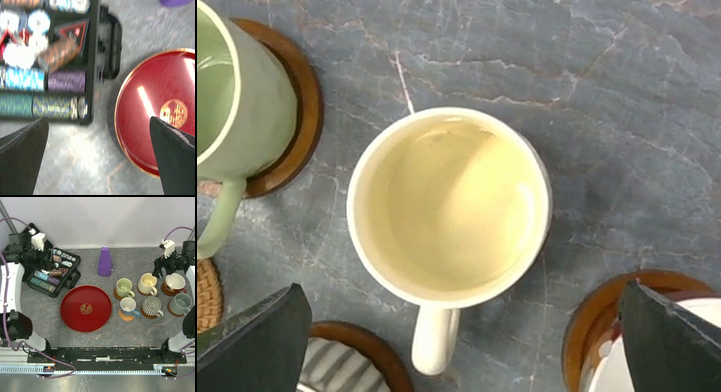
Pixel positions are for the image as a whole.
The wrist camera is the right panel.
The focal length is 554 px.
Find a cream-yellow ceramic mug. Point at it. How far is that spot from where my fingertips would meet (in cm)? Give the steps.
Where the fingertips would meet: pixel (463, 297), depth ≈ 15.0 cm
Cream-yellow ceramic mug: pixel (448, 202), depth ≈ 32.8 cm
Ahead = object depth - fingertip depth = 32.8 - 15.0 = 17.8 cm
Right of the fingertips ≈ -1.1 cm
Down from the fingertips ≈ -3.6 cm
Straight-line distance = √(ahead² + right² + down²) = √(17.8² + (-1.1)² + (-3.6)²) = 18.2 cm
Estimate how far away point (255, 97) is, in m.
0.264
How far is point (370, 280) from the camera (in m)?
0.346
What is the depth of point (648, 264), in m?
0.338
